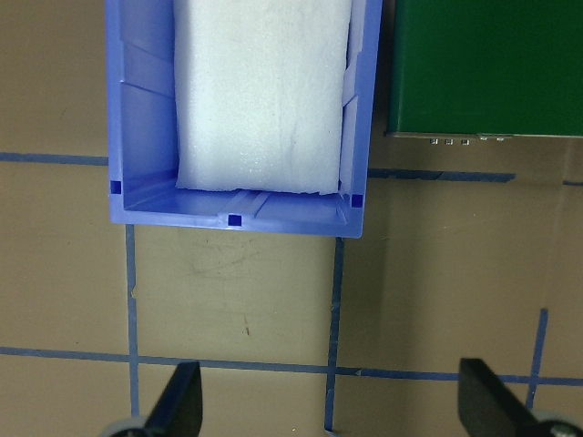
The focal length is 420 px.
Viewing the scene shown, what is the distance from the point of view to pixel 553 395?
0.505 metres

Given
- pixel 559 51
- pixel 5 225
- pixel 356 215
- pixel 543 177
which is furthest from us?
pixel 5 225

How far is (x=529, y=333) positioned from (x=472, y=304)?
0.255 feet

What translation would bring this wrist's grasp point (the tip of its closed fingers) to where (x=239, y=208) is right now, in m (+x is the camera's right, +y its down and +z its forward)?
(-0.060, -0.068, 0.204)

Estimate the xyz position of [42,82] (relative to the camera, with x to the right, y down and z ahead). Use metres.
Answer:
(-0.272, -0.149, 0.455)

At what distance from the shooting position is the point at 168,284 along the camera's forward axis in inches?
19.43

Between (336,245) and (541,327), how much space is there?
0.258 m

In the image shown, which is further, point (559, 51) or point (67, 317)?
point (67, 317)

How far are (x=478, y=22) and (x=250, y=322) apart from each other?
0.384m

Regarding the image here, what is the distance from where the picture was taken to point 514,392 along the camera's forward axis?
1.660 feet

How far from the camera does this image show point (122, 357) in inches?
20.20

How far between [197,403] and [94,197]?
398 mm

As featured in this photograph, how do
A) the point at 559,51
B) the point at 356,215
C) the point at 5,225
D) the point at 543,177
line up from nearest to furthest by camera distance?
the point at 356,215
the point at 559,51
the point at 543,177
the point at 5,225

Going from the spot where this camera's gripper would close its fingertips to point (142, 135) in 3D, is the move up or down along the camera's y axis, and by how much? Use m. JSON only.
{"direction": "up", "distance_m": 0.130}

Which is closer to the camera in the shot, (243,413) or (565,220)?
(565,220)

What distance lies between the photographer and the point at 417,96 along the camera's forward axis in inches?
14.72

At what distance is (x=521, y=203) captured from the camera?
1.520 ft

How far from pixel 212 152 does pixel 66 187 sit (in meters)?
0.183

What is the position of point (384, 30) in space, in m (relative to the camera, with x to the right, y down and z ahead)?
(0.092, -0.192, 0.427)

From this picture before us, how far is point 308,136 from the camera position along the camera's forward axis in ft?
1.391

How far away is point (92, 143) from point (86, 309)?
197mm

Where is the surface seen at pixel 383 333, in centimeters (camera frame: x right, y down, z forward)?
(10.5, 13.4, 49.7)

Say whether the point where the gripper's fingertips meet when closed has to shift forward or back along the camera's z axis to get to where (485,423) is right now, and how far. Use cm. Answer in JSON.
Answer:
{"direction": "back", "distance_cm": 3.5}

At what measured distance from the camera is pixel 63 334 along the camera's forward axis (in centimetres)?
51.0

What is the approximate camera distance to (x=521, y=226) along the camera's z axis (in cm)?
46.8

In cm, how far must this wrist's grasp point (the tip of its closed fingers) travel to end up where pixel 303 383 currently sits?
37.9
